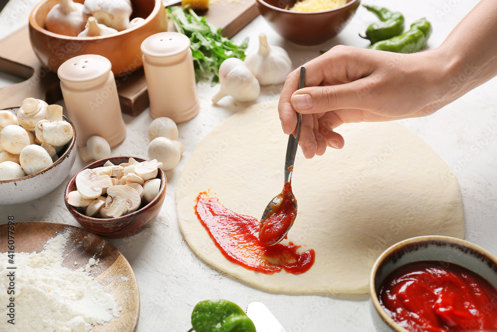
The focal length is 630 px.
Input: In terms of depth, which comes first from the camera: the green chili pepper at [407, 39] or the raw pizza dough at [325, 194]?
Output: the raw pizza dough
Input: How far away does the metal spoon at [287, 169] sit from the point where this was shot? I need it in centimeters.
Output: 60.7 cm
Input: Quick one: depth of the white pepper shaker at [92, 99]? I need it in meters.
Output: 0.668 m
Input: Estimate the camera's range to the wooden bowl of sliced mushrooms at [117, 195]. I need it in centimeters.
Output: 58.2 cm
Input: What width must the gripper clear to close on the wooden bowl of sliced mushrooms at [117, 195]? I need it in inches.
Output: 3.8 in
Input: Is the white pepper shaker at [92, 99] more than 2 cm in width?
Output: yes
